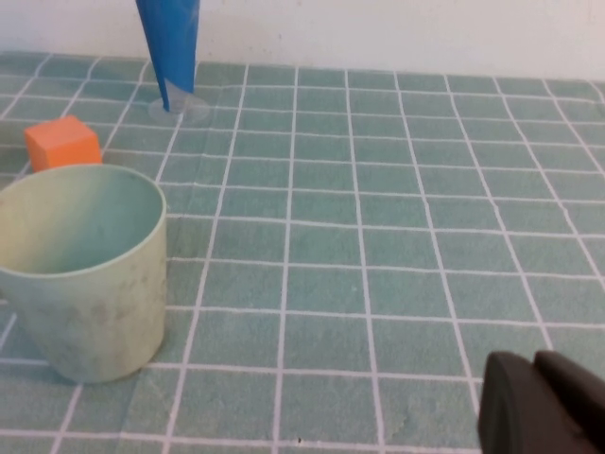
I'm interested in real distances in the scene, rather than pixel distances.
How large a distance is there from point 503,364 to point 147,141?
32.4 centimetres

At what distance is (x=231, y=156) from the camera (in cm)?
37.8

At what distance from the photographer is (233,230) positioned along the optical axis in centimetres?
32.3

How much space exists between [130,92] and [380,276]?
25.1 centimetres

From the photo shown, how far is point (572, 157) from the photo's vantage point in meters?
0.397

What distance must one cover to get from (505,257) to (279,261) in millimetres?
125

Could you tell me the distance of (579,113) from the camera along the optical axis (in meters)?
0.444

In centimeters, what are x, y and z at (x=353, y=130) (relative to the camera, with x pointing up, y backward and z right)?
(7.4, -40.9, 4.2)

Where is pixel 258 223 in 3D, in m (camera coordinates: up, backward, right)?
(0.006, -0.328, -0.021)

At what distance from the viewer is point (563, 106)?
0.450 m

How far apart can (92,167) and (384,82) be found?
0.290 metres

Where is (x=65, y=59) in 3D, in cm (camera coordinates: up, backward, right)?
(14.3, -46.9, -18.6)

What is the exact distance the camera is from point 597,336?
0.915ft

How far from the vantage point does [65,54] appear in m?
0.475

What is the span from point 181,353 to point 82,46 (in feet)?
1.079

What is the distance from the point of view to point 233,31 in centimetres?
46.5

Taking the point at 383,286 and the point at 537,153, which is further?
the point at 537,153

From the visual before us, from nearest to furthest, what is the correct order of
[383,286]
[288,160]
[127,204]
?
1. [127,204]
2. [383,286]
3. [288,160]

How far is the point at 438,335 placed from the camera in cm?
27.4

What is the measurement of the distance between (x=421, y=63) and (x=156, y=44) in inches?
8.58

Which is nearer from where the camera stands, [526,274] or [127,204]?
[127,204]

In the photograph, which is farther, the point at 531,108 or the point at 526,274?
the point at 531,108

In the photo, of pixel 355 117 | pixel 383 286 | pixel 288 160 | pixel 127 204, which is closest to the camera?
pixel 127 204
